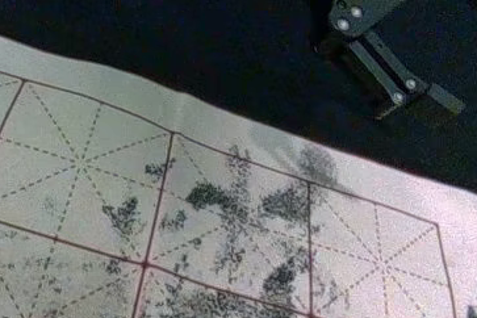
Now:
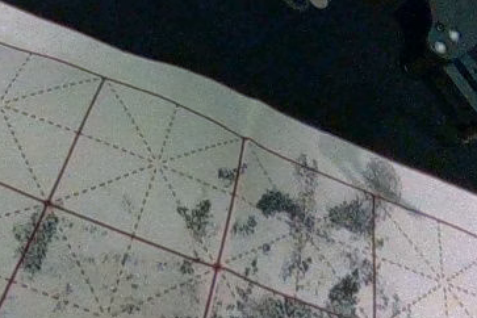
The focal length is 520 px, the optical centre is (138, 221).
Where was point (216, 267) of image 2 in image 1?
[144, 264]
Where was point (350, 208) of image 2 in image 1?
[284, 196]
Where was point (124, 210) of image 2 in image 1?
[46, 213]
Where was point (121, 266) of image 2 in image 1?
[43, 270]
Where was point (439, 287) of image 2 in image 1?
[377, 269]
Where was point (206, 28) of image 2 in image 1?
[133, 25]
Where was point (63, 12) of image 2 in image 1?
out of view
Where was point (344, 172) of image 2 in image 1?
[278, 160]
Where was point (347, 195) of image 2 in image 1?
[281, 183]
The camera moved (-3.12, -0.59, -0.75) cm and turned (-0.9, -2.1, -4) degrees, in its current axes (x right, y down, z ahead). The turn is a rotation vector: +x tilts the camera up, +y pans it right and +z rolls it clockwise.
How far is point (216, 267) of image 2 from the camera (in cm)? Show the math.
Same point in image 1: (144, 264)
Lens distortion: small
With the camera's turn undone = (144, 264) rotated by (0.9, 2.1, 4) degrees = (160, 257)
Shift in x = 160 − 216 = -56 px
Pixels from centre = 160 − 138 = 22 px
Depth = (focal length × move right − pixels from centre × move ahead) ÷ shift = (520 × (-3.12) − 22 × (-0.75)) ÷ (-56) = (-1622.4 − (-16.5)) ÷ (-56) = -1605.9 ÷ (-56) = 28.7 cm
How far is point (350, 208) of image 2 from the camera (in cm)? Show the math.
Same point in image 1: (284, 196)
Lens distortion: small
With the camera's turn undone = (284, 196) rotated by (0.9, 2.1, 4) degrees = (307, 199)
Shift in x = 307 − 350 = -43 px
Pixels from centre = 307 − 138 = 169 px
Depth = (focal length × move right − pixels from centre × move ahead) ÷ shift = (520 × (-3.12) − 169 × (-0.75)) ÷ (-43) = (-1622.4 − (-126.75)) ÷ (-43) = -1495.65 ÷ (-43) = 34.8 cm
